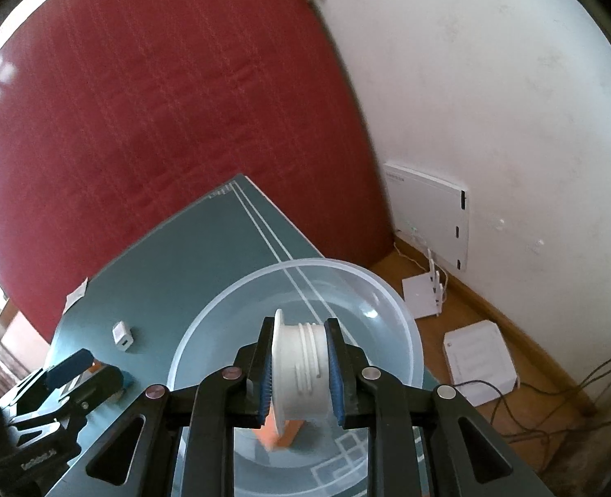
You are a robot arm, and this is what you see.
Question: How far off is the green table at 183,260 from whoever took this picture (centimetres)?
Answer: About 44.0 centimetres

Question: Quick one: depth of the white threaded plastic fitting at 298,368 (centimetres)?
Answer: About 9.0 centimetres

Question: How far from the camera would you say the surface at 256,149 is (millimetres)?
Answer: About 786 millimetres

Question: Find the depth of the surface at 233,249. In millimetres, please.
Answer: About 402 millimetres

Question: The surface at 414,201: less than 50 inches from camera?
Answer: Yep

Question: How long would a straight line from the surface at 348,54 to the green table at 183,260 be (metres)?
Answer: About 0.862 metres

